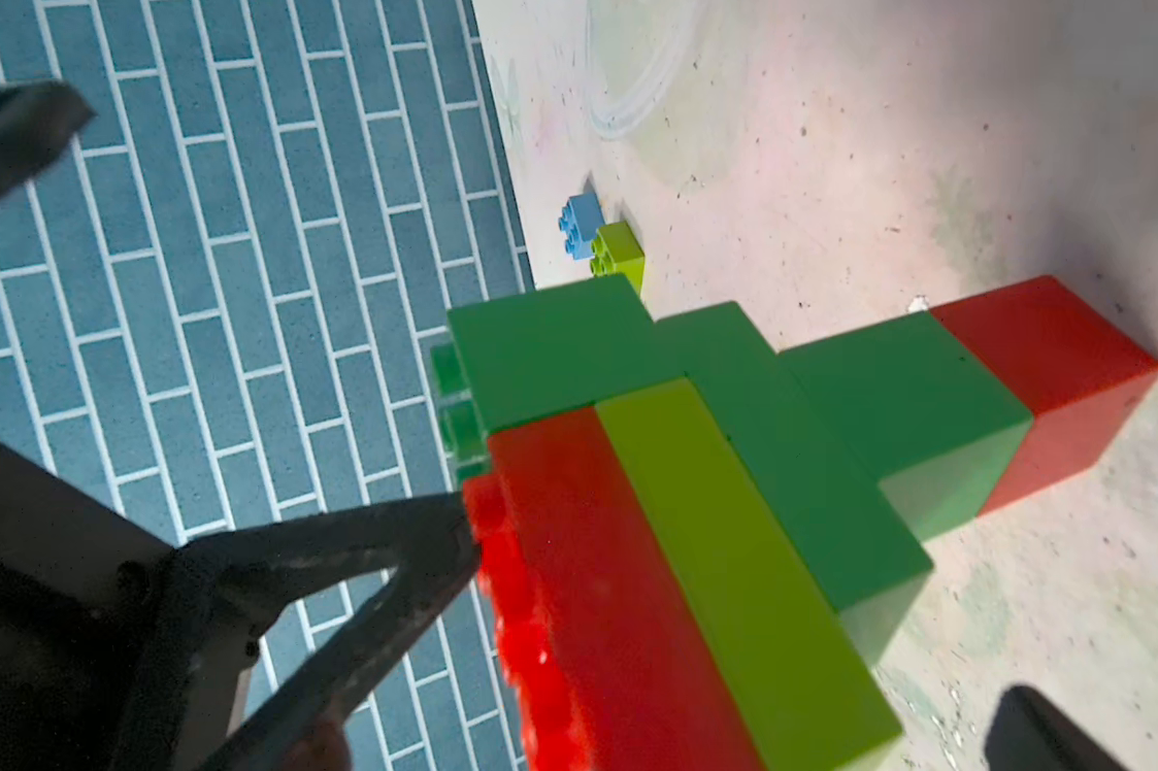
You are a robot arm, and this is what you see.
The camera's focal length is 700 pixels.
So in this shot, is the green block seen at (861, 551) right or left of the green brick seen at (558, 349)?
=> Right.
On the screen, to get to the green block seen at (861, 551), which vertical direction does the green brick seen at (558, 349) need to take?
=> Down.
